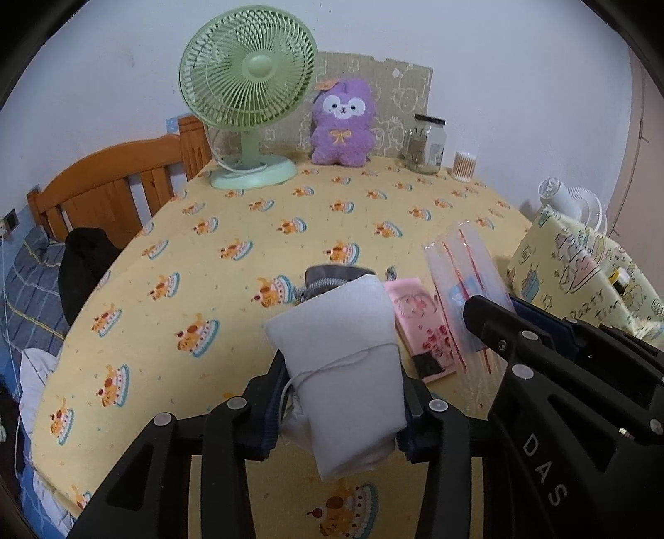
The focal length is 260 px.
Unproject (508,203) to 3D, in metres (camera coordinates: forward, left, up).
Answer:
(0.463, -0.397, 0.199)

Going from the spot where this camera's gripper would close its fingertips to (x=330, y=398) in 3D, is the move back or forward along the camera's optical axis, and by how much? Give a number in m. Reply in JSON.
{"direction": "back", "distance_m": 0.049}

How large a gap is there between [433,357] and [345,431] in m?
0.118

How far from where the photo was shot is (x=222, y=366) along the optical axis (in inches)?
6.45

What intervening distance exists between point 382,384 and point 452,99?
0.729 metres

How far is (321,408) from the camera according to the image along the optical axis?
7.9 centimetres

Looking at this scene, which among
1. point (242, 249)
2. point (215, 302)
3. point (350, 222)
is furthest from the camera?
point (350, 222)

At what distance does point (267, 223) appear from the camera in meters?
0.310

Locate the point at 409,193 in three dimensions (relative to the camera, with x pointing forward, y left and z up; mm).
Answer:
(414, -131, 169)

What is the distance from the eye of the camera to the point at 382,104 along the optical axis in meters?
0.502

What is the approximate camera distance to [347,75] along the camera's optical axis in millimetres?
448

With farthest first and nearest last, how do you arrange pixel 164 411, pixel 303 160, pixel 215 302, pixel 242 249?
pixel 303 160
pixel 242 249
pixel 215 302
pixel 164 411

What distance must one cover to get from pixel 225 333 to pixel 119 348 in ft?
0.346

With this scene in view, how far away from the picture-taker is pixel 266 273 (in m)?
0.238

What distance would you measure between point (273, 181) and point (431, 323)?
36.2cm

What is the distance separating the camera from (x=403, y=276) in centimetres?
24.6

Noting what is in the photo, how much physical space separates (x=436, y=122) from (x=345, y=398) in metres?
0.577

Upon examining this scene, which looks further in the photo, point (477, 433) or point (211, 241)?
point (211, 241)

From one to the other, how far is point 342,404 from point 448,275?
0.316ft

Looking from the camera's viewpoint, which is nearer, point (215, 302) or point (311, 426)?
point (311, 426)

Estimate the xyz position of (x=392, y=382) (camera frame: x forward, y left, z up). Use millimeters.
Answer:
(84, -20, -32)

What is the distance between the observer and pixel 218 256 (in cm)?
25.6

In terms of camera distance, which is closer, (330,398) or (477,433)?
(477,433)

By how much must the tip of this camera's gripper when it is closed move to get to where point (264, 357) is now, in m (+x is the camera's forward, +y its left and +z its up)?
(0.042, 0.050, -0.013)

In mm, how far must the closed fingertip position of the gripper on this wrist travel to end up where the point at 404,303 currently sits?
90

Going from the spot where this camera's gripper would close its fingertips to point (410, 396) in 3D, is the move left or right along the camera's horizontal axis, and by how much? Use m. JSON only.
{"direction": "right", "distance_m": 0.026}

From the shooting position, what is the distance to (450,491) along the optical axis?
3.9 cm
